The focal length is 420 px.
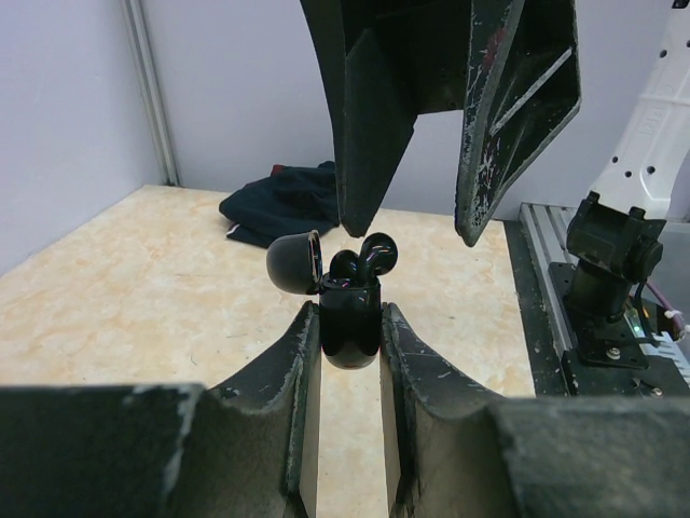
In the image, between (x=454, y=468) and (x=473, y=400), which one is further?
(x=473, y=400)

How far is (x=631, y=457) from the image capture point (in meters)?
0.031

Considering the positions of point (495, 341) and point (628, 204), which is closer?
point (628, 204)

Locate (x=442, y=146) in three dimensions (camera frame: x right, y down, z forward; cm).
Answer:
(16.6, -20.5, 75.9)

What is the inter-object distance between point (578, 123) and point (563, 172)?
86 millimetres

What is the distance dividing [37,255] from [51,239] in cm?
4.0

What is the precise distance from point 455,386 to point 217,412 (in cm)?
5.0

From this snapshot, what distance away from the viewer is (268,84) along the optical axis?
77.1 centimetres

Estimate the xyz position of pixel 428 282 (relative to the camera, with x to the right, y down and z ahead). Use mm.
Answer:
(108, 31, 586)

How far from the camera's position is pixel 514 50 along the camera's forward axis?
0.144 meters

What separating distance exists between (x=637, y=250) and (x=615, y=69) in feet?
1.266

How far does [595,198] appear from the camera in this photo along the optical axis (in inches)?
17.53

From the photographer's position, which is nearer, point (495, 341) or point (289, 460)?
point (289, 460)

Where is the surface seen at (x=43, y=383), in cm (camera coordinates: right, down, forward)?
(-31.5, 12.7, 42.7)

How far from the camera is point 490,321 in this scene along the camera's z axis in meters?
0.518

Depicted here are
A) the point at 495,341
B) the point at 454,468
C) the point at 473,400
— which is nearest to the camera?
the point at 454,468

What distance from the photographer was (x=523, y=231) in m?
0.741

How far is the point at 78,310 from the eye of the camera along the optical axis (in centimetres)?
52.3

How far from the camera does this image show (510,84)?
0.144 metres

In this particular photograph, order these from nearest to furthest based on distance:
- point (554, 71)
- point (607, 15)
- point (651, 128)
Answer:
point (554, 71)
point (651, 128)
point (607, 15)

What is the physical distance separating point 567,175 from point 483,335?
1.384ft

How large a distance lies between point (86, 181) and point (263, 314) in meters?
0.439

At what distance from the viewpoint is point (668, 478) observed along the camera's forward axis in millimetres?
30
